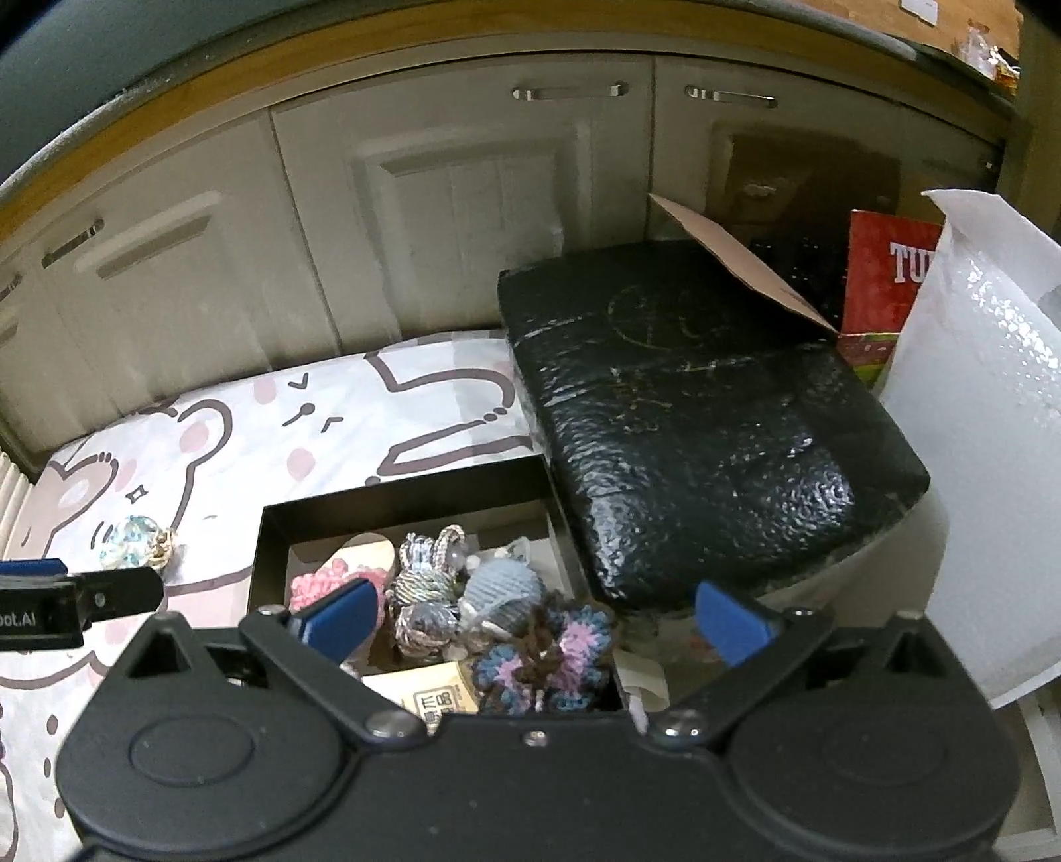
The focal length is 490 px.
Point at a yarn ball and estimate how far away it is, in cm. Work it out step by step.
Position in the image: (502, 591)
Edges: (498, 628), (505, 556)
Size in the image = √((505 - 498)² + (628 - 556)²) = 72 px
Physical size ≈ 4.2 cm
Depth = focal length · physical size / size in the image = 490 · 4.2 / 72 = 28.6 cm
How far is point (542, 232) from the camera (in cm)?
45.7
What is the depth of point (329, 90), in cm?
30.1
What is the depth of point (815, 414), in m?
0.294
